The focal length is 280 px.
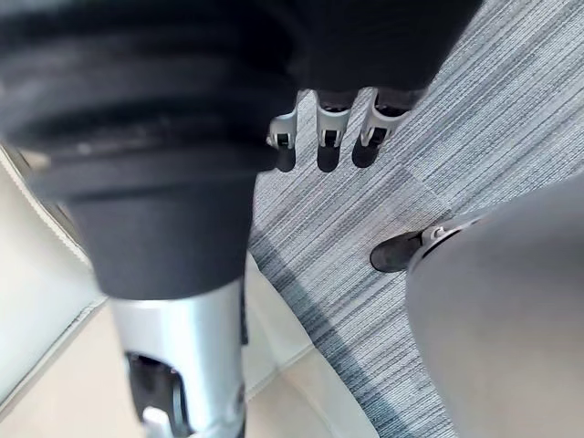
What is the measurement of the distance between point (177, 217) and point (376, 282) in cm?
59.0

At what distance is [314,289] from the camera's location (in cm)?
62.5

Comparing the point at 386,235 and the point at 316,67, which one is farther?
the point at 386,235

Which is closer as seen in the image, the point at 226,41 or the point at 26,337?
the point at 226,41

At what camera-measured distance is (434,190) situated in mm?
572

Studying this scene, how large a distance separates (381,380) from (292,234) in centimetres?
36.0

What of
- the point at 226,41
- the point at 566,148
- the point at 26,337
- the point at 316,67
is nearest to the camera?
the point at 226,41

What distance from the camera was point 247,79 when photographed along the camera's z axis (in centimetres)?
4.9

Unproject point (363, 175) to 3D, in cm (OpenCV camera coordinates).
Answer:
(18.0, -12.2, 62.5)

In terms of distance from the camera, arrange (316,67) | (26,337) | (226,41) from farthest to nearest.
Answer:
(26,337), (316,67), (226,41)

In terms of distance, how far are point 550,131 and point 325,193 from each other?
450 mm

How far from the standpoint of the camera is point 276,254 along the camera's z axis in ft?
2.187

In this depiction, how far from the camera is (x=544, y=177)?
514 mm

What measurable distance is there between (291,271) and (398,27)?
0.604 metres

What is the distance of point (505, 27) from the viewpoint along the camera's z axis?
566 mm

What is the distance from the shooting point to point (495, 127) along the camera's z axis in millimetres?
551

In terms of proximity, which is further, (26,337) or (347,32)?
(26,337)

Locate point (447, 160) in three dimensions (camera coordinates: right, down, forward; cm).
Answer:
(34.0, -14.4, 57.2)

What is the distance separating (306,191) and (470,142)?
356 millimetres

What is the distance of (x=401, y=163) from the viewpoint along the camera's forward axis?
1.970ft

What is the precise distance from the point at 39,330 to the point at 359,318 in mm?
532

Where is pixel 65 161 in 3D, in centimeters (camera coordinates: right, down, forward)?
(-3.6, -1.1, 4.5)

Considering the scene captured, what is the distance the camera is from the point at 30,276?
297 millimetres
